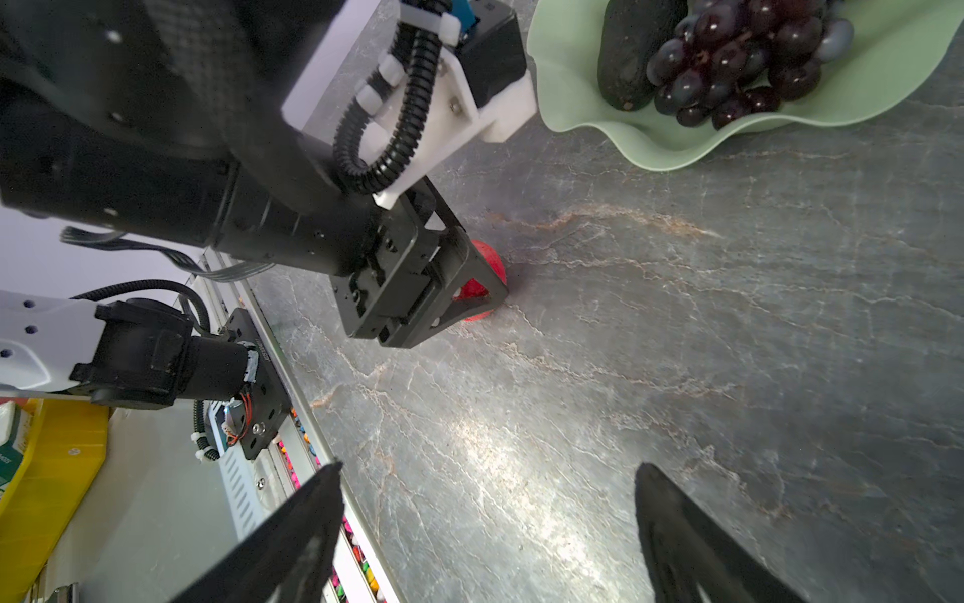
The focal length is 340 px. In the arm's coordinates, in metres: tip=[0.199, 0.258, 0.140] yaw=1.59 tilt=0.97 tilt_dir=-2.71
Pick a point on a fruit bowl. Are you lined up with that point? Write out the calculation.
Fruit bowl: at (865, 78)
Spot straight below the gripper: (594, 458)
Gap right in the picture ~ 0.147 m
Gap up in the picture ~ 0.145 m
Picture right, in the arm's axes = (cos(yaw), sin(yaw)) = (cos(1.59), sin(1.59)) = (-0.019, 1.000)
Picture up, in the arm's axes = (-sin(yaw), cos(yaw)) = (-1.000, -0.019)
Move = gap right * picture right + gap up * picture up = 0.147 * (-0.019, 1.000) + 0.145 * (-1.000, -0.019) = (-0.148, 0.144) m
New position = tip + move = (0.199, 0.258) + (-0.148, 0.144) = (0.051, 0.402) m
Distance to move = sqrt((-0.148)**2 + 0.144**2) = 0.206 m
Lined up (within 0.02 m)? 0.206 >= 0.02, so no
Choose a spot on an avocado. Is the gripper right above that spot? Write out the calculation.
Avocado: at (637, 21)
Spot straight below the gripper: (594, 458)
Gap right in the picture ~ 0.071 m
Gap up in the picture ~ 0.240 m
Picture right, in the arm's axes = (cos(yaw), sin(yaw)) = (cos(1.59), sin(1.59)) = (-0.019, 1.000)
Picture up, in the arm's axes = (-sin(yaw), cos(yaw)) = (-1.000, -0.019)
Move = gap right * picture right + gap up * picture up = 0.071 * (-0.019, 1.000) + 0.240 * (-1.000, -0.019) = (-0.241, 0.066) m
New position = tip + move = (0.199, 0.258) + (-0.241, 0.066) = (-0.042, 0.324) m
Distance to move = sqrt((-0.241)**2 + 0.066**2) = 0.250 m
Lined up (within 0.02 m)? 0.250 >= 0.02, so no
